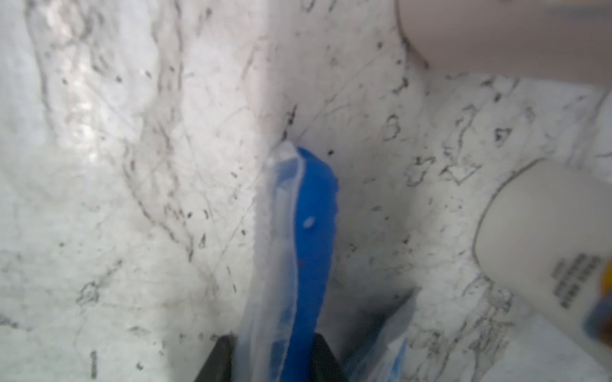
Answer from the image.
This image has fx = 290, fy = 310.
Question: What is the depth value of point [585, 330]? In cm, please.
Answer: 8 cm.

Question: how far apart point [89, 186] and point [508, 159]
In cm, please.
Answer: 12 cm.

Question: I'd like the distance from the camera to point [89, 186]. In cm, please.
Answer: 6 cm.

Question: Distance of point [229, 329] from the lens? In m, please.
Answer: 0.09 m.

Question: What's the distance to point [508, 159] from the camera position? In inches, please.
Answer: 4 in.

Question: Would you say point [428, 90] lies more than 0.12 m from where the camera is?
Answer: No.

